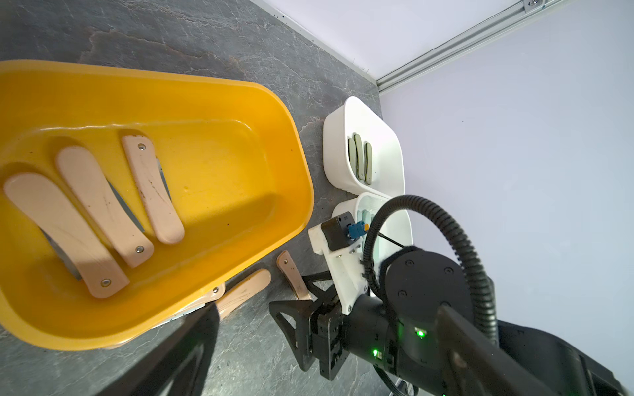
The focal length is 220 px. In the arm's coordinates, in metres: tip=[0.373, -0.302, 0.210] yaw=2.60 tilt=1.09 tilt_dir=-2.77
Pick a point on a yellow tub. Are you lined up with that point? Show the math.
Yellow tub: pixel (221, 129)
Spot straight below the gripper: (198, 298)
Gap right in the image ~ 0.021 m
Gap up in the image ~ 0.175 m
Image right, in the arm's axes = (cos(yaw), sin(yaw)) = (cos(2.60), sin(2.60)) = (-0.857, 0.516)
Image up, in the arm's axes = (-sin(yaw), cos(yaw)) = (-0.516, -0.857)
Move = gap right * image right + gap up * image up = 0.021 * (-0.857, 0.516) + 0.175 * (-0.516, -0.857) = (-0.108, -0.139) m
New position = tip + move = (0.373, -0.302) + (-0.108, -0.139) = (0.265, -0.441) m
Length of the move = sqrt((-0.108)**2 + (-0.139)**2) = 0.176 m
Lined up (within 0.02 m)? 0.176 >= 0.02, so no
